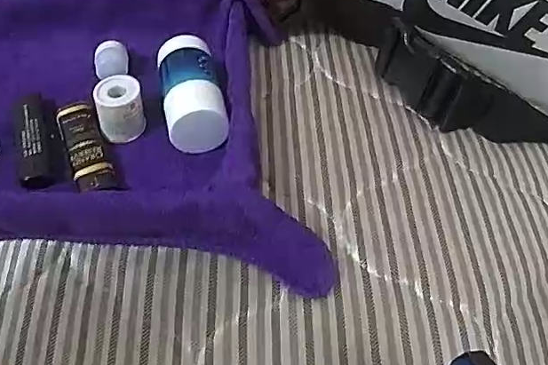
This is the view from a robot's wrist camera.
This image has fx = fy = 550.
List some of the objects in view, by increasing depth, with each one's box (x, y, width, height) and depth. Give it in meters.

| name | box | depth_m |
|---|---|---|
| small white bottle | [157, 35, 72, 119] | 0.302 |
| white tape roll | [93, 75, 53, 69] | 0.317 |
| black cylindrical tube | [13, 94, 45, 95] | 0.335 |

